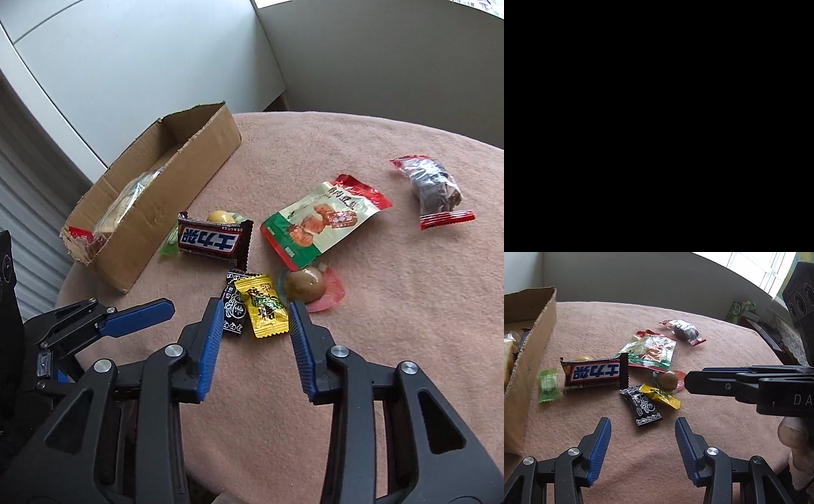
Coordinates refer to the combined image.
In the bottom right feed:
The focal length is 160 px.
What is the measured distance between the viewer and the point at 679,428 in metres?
0.100

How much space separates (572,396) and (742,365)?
0.313 metres

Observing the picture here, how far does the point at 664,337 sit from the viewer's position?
248mm

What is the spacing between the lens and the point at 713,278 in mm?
740

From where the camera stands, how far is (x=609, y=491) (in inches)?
4.00

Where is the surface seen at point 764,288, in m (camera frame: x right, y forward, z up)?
(1.511, 1.604, 1.238)

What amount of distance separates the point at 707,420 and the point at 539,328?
226 mm

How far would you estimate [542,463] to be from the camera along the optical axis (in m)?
0.062

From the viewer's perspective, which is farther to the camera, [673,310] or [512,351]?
[673,310]

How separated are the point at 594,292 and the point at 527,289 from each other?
0.529 meters

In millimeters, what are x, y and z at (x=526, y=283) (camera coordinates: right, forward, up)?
(-470, 353, 352)

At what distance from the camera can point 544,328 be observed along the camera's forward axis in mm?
161

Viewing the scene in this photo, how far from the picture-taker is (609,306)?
0.313 m

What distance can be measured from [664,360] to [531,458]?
178 millimetres

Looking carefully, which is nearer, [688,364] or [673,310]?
[688,364]

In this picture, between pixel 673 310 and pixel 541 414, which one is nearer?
pixel 541 414

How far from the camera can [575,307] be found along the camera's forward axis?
27.5 cm
